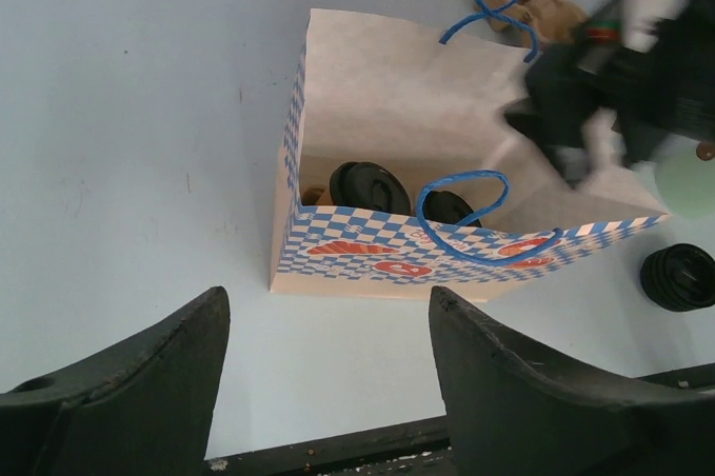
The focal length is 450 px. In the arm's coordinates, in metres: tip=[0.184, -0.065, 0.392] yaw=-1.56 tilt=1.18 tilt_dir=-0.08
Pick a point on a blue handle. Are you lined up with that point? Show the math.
Blue handle: at (487, 263)
Where the gripper would land if lowered vertically: (265, 353)
Gap right in the picture: about 0.165 m
Gap up in the picture: about 0.061 m
Picture right, in the arm's axes = (cos(yaw), sin(yaw)) = (cos(-1.56), sin(-1.56)) = (0.011, -1.000)
Picture up, in the arm's axes = (-sin(yaw), cos(yaw)) = (1.000, 0.011)
Move = gap right * picture right + gap up * picture up = 0.165 * (0.011, -1.000) + 0.061 * (1.000, 0.011) = (0.063, -0.164) m
New position = tip + move = (0.184, -0.065) + (0.063, -0.164) = (0.247, -0.229) m
Length of the move = sqrt(0.063^2 + (-0.164)^2) = 0.176 m
Lined up (within 0.02 m)? 0.176 >= 0.02, so no
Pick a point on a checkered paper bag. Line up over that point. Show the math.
Checkered paper bag: at (400, 97)
Where the gripper would land if lowered vertically: (265, 353)
Gap right in the picture: about 0.107 m
Gap up in the picture: about 0.223 m
Picture right, in the arm's axes = (cos(yaw), sin(yaw)) = (cos(-1.56), sin(-1.56)) = (0.011, -1.000)
Picture up, in the arm's axes = (-sin(yaw), cos(yaw)) = (1.000, 0.011)
Move = gap right * picture right + gap up * picture up = 0.107 * (0.011, -1.000) + 0.223 * (1.000, 0.011) = (0.224, -0.105) m
New position = tip + move = (0.184, -0.065) + (0.224, -0.105) = (0.408, -0.170) m
Length of the move = sqrt(0.224^2 + (-0.105)^2) = 0.247 m
Lined up before the move (within 0.02 m)? 0.247 >= 0.02, so no
